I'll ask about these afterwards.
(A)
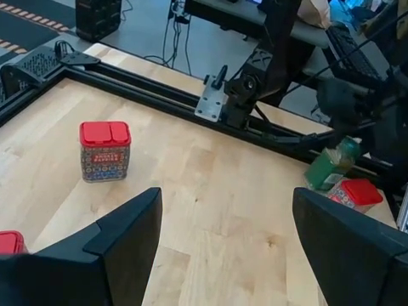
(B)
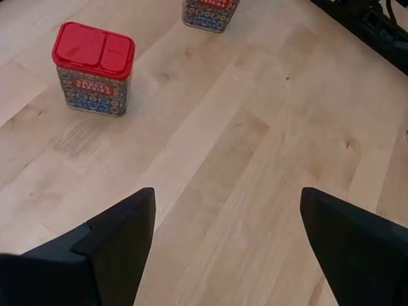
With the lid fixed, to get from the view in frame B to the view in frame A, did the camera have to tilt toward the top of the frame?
yes

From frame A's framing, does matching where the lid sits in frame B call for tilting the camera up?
no

